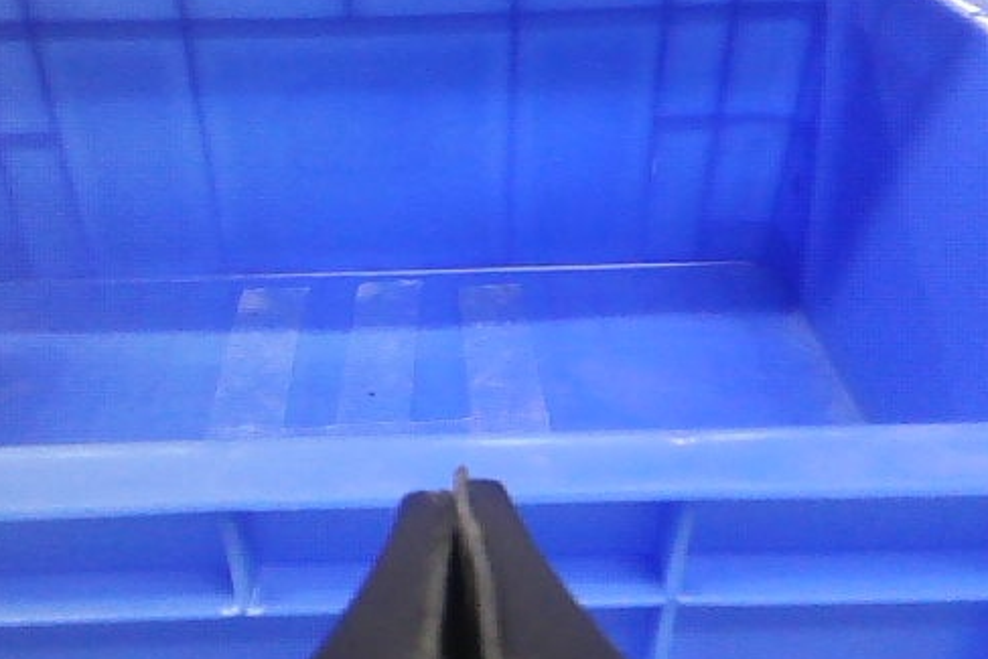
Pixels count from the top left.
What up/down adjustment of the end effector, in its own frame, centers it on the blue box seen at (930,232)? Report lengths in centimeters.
Down by 2.4 centimeters
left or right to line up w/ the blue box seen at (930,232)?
Right
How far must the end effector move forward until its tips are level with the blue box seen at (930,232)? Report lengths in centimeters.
20.5 centimeters
